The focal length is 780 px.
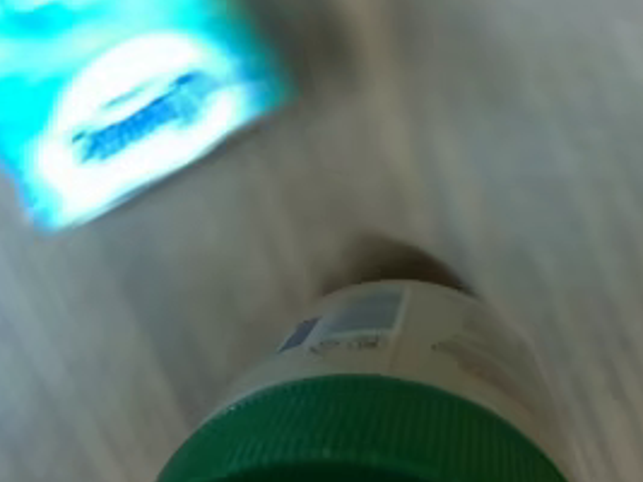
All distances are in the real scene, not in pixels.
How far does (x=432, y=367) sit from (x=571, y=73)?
9.3cm

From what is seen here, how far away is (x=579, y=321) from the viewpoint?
0.605ft

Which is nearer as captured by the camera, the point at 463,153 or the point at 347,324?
the point at 347,324

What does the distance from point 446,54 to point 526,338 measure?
0.227ft

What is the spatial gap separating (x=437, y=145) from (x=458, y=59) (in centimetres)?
1.9

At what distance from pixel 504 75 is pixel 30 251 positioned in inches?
4.47

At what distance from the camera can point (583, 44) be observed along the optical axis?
17.1 centimetres

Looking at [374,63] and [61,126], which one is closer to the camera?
[61,126]

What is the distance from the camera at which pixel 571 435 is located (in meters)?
0.191

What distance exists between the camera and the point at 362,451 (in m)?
0.083

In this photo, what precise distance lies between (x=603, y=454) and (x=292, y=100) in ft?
0.383

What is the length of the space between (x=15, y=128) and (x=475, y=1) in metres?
0.097

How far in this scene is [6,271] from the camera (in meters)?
0.183

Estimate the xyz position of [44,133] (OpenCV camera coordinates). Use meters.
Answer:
(-0.051, -0.020, 0.150)

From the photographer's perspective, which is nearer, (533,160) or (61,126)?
(61,126)

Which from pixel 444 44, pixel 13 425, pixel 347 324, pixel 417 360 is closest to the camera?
pixel 417 360

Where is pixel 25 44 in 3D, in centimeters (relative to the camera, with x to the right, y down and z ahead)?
(-5.3, -3.5, 14.7)

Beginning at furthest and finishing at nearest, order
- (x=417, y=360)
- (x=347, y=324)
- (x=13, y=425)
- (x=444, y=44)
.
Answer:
(x=13, y=425) → (x=444, y=44) → (x=347, y=324) → (x=417, y=360)

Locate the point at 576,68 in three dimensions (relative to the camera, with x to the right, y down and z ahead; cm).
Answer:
(5.7, -3.8, 17.2)

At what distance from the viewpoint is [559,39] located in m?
0.171

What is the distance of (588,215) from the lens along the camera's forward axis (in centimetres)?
17.9

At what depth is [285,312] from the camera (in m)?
0.185

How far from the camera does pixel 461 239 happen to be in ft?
0.591
